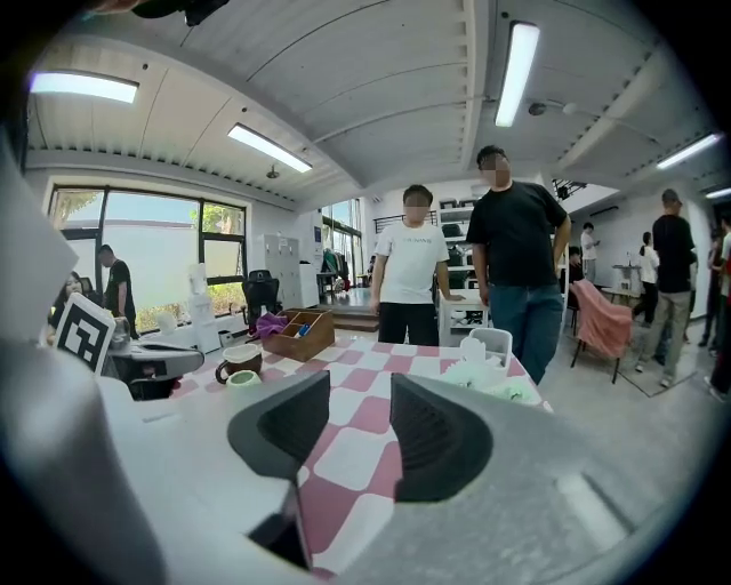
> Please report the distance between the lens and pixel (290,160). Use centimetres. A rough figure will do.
177 centimetres.
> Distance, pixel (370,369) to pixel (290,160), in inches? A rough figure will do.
96 inches.
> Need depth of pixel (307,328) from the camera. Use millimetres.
432 millimetres.
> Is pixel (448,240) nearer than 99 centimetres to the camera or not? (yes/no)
No.
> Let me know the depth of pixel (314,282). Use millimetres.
3985 millimetres.
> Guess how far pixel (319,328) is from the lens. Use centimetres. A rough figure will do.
50 centimetres.
